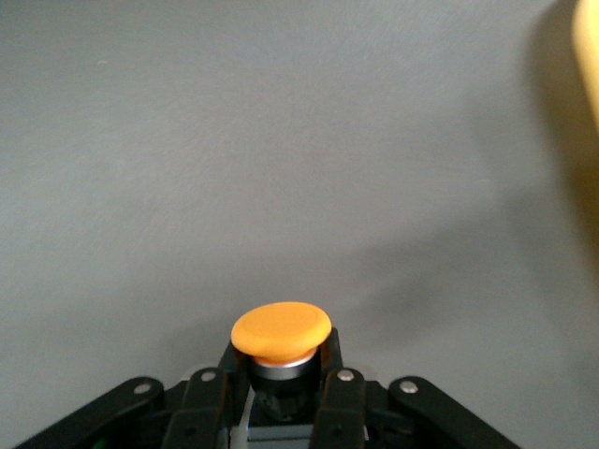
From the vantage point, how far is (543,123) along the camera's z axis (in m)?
0.24

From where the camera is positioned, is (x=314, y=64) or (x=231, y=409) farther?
(x=314, y=64)

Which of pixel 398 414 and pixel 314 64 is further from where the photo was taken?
pixel 314 64

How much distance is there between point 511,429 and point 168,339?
11.20 inches

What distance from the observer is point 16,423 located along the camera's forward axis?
0.30 m

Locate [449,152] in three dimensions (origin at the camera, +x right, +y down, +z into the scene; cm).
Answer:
(10.0, -4.9, 24.3)

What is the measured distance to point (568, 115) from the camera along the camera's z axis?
234mm

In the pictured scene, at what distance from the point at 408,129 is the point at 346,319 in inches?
5.63

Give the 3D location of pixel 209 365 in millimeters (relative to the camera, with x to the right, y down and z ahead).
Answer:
(-73, 109, 282)

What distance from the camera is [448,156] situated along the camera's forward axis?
24.4 cm

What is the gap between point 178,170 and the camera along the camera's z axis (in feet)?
0.82

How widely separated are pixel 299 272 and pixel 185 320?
95 millimetres

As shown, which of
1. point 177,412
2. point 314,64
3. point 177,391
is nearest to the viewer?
point 177,412

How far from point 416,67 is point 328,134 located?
0.07 metres

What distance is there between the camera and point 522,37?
22.4cm

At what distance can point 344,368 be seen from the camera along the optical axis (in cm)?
12.2

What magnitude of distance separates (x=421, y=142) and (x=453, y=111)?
28mm

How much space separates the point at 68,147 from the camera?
24.7cm

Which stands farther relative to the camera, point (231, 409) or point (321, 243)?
point (321, 243)

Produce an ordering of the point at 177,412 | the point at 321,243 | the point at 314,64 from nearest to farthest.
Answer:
the point at 177,412 < the point at 314,64 < the point at 321,243

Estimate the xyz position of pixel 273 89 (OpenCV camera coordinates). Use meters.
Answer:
(-0.019, -0.089, 0.236)

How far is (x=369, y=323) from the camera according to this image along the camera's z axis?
0.27 metres
